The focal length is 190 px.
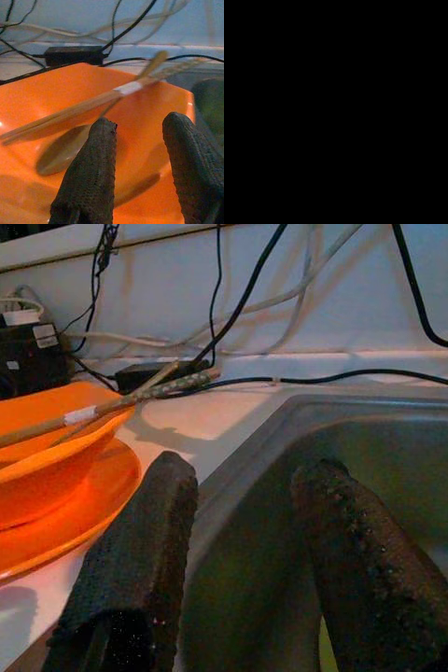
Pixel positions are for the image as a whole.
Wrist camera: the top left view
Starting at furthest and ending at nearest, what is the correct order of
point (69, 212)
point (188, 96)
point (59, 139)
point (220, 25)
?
point (220, 25), point (59, 139), point (188, 96), point (69, 212)

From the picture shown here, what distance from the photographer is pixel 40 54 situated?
467 mm

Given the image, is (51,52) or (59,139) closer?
(59,139)

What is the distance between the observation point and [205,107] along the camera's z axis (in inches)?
15.58

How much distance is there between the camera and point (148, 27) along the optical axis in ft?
1.438

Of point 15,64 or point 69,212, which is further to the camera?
point 15,64

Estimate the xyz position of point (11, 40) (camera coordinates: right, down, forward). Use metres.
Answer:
(-0.247, -0.177, 0.485)

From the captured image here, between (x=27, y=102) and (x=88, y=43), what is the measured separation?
29.5 cm

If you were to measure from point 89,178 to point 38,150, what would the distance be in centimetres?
15.1

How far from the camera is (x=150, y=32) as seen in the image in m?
0.445

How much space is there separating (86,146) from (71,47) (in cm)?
42.9

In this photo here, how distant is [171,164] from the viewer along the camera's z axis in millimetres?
84

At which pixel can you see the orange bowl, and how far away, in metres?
(32, 107), 0.219 metres

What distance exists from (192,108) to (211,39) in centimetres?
36.3

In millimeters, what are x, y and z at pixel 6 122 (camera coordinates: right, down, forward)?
(-107, 11, 199)

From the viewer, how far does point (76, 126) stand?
207mm

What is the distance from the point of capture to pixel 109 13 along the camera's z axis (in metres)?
0.423

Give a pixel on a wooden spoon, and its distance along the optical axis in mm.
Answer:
(62, 154), 185 mm

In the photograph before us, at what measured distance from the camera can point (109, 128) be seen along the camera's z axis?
0.306 feet
